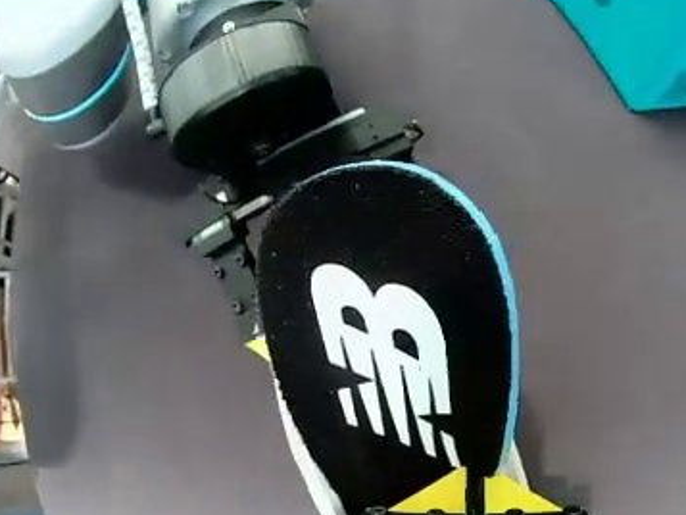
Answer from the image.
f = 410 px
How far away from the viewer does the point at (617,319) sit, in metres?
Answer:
0.212 m
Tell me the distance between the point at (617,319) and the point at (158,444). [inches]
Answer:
13.2 in
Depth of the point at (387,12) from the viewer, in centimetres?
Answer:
33.1 cm
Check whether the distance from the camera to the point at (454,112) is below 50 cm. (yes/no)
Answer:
Yes
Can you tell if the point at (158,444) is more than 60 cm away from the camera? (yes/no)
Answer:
No
